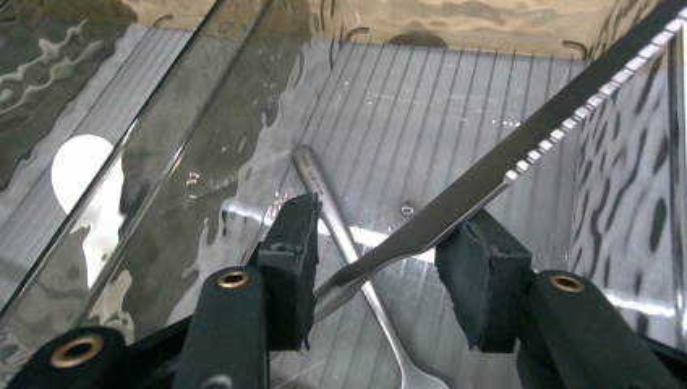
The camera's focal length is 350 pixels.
Compute the depth of pixel (334, 26) in camera coordinates. Report lengths in centimeters.
Answer: 23.0
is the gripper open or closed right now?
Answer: open, fingers apart
Which is at a greater distance from the camera, the silver metal utensil handle seen at (341, 226) or pixel (200, 286)?
Answer: silver metal utensil handle seen at (341, 226)
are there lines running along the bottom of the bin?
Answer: yes, the bottom of the bin has thin lines running along it.
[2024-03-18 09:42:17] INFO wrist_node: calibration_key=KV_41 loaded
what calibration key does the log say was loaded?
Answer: KV_41
Tell me the distance from the camera to pixel (323, 192). Report lengths in centimeters.
Answer: 19.4
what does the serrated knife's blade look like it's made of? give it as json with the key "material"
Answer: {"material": "metal"}
